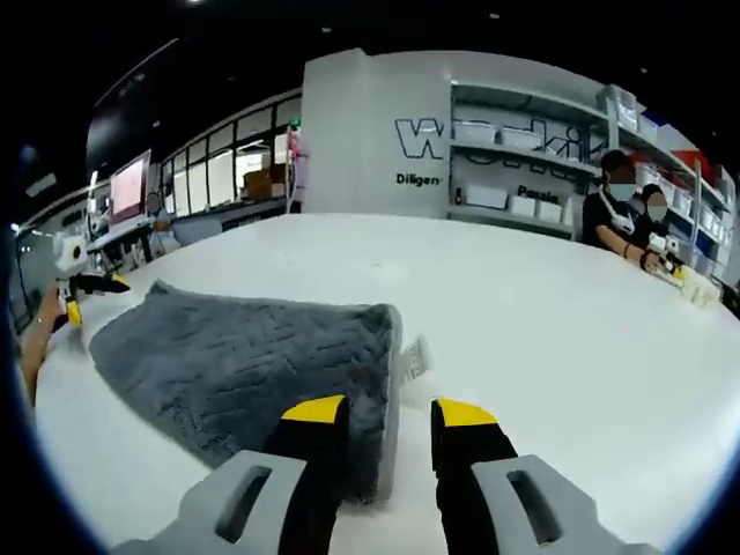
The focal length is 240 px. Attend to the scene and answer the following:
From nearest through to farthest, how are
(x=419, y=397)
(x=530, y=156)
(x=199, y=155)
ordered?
(x=419, y=397)
(x=530, y=156)
(x=199, y=155)

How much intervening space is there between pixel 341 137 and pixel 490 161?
157.5 centimetres

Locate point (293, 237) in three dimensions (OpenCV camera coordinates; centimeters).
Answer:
(-24.7, -13.9, 62.1)

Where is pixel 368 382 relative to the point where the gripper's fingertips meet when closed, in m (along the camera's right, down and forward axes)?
(-0.020, -0.002, 0.005)

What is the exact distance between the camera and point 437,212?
243.7 centimetres

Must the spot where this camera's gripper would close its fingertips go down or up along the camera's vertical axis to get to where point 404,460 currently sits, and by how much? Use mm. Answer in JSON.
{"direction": "down", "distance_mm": 44}

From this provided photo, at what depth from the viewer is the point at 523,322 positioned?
0.251 metres

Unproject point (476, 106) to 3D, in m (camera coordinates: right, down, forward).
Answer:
(0.931, -1.833, 1.832)

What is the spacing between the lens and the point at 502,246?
0.568 m

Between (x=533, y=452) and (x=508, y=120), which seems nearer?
(x=533, y=452)

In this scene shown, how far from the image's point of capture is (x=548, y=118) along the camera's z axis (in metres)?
1.616

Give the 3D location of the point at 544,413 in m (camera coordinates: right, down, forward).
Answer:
(0.118, 0.092, 0.135)

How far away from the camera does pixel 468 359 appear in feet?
0.655

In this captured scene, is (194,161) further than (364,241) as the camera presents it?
Yes

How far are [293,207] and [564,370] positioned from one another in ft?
9.328

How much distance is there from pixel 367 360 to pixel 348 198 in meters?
2.613

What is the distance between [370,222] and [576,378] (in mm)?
754

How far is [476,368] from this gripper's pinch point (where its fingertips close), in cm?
9.1

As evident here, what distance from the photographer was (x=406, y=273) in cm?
38.3

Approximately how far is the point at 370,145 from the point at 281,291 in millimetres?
2473

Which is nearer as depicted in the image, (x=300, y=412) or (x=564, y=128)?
(x=300, y=412)

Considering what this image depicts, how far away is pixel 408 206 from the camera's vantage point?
8.174 ft

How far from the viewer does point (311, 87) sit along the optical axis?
1.998 m

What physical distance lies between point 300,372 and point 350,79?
296.7 cm

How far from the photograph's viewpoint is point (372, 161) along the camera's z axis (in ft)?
7.684

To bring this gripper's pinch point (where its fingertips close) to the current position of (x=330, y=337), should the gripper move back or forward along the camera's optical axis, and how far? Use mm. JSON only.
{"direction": "forward", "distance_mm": 38}

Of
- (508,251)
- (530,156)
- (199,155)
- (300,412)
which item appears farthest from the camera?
(199,155)
